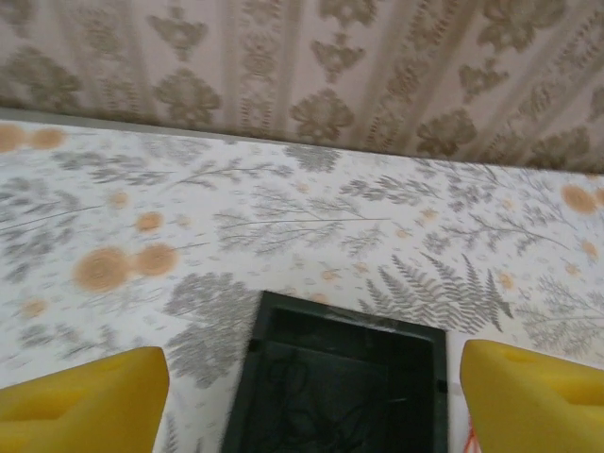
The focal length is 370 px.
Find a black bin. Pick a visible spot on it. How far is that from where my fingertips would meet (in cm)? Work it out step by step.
Where the fingertips would meet: at (312, 361), depth ≈ 9.4 cm
Black bin: at (341, 373), depth ≈ 28.0 cm
Forward = object depth − fingertip depth = 28.0 − 9.4 = 18.6 cm
Right of the fingertips ≈ 2.6 cm
Down from the fingertips ≈ 7.7 cm
Total distance = √(forward² + right² + down²) = √(18.6² + 2.6² + 7.7²) = 20.3 cm
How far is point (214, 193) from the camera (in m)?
0.35
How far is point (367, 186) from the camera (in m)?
0.38
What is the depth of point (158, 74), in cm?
35.6
